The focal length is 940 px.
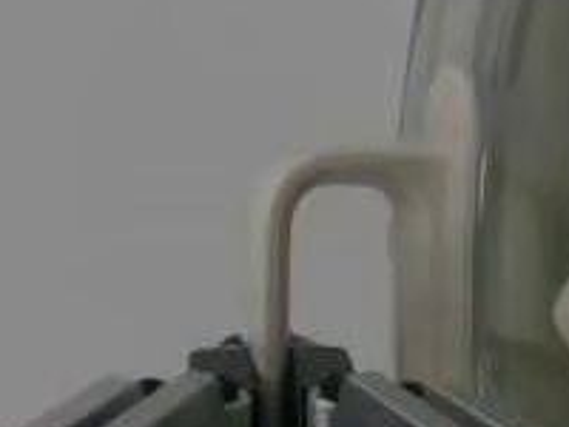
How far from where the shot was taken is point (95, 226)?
19.68 inches

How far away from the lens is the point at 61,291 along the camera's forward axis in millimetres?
502

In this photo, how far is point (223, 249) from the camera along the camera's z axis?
0.50m

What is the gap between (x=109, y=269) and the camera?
503mm

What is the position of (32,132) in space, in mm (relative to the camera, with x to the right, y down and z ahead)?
(-135, -43, 490)

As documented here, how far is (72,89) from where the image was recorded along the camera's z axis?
0.49m

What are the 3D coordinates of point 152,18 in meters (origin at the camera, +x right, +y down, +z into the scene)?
(-0.069, -0.102, 0.478)

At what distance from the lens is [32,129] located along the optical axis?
0.49 m

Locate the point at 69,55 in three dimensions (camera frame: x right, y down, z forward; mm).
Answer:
(-113, -83, 481)

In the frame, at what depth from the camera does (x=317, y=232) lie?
0.52m

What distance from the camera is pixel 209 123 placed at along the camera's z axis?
49.5 cm

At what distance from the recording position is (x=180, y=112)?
1.617ft
